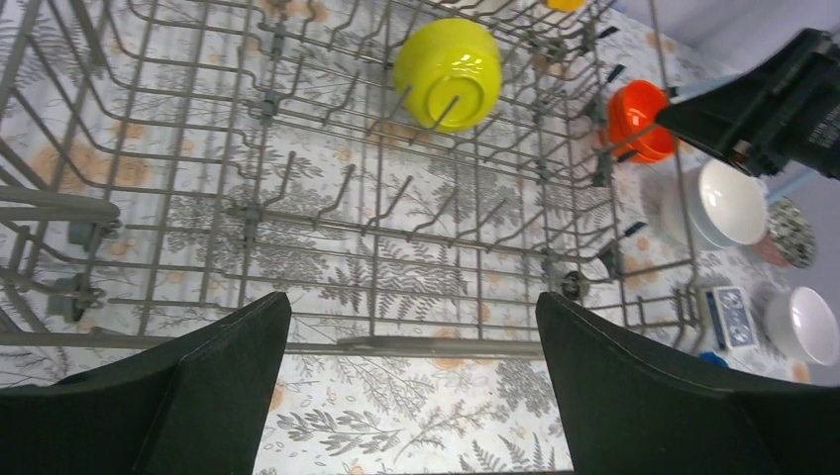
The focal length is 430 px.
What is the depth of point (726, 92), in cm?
35.3
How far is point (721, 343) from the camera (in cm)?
58.6
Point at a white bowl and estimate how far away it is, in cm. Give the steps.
Position in the image: (803, 332)
Edges: (802, 287), (802, 360)
Span in pixels = 360 − 287 = 73 px
Real span ≈ 10.8 cm
Distance = focal length × real span / span in pixels = 430 × 10.8 / 73 = 63.6 cm
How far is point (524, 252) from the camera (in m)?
0.49
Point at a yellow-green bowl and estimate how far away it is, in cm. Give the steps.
Position in the image: (447, 63)
Edges: (393, 75), (501, 75)
Span in pixels = 501 − 393 = 108 px
Real span ≈ 10.5 cm
Distance = focal length × real span / span in pixels = 430 × 10.5 / 108 = 41.8 cm
